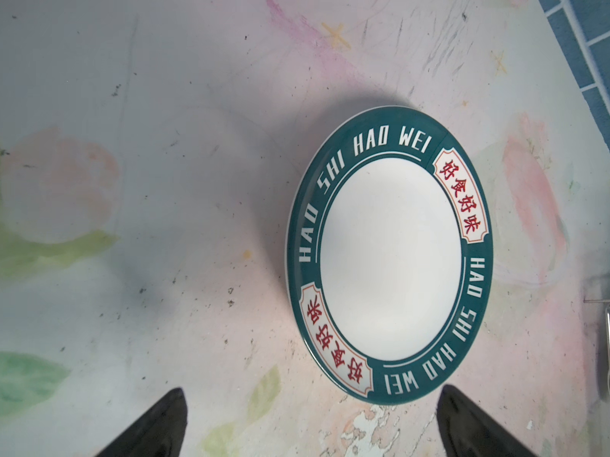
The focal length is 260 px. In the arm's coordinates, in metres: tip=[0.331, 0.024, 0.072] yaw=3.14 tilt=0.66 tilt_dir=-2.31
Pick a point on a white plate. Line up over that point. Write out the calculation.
White plate: at (389, 258)
Going straight down, the gripper lands at: (257, 344)
Offset right in the image ≈ 0.098 m
Offset up in the image ≈ 0.045 m
Image right, in the arm's axes = (cos(yaw), sin(yaw)) = (cos(3.14), sin(3.14)) = (-1.000, 0.002)
Image up, in the arm's axes = (-sin(yaw), cos(yaw)) = (-0.002, -1.000)
Move = offset right * image right + offset up * image up = 0.098 * (-1.000, 0.002) + 0.045 * (-0.002, -1.000) = (-0.098, -0.045) m
Goal = tip + move = (0.331, 0.024) + (-0.098, -0.045) = (0.233, -0.021) m
Distance to move = sqrt((-0.098)^2 + (-0.045)^2) = 0.108 m
Lined up before moving (within 0.02 m)? 0.108 >= 0.02, so no
